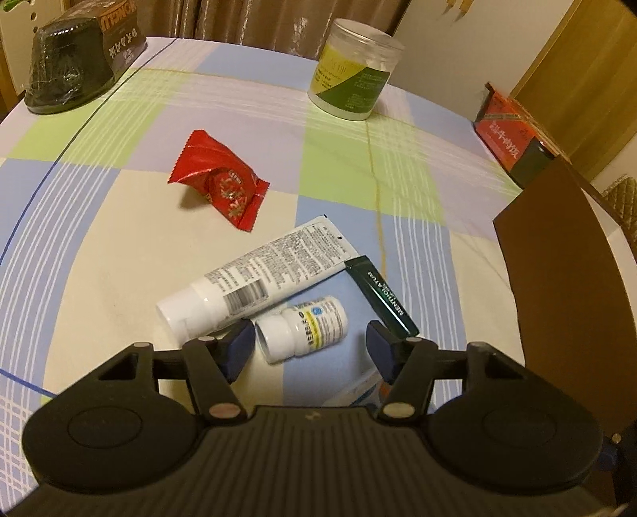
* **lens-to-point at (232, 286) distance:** 5.9 inches
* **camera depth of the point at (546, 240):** 8.5 inches
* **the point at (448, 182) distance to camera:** 12.0 inches
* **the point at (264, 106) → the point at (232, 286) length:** 8.3 inches
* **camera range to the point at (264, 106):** 10.8 inches
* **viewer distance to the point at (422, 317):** 8.0 inches
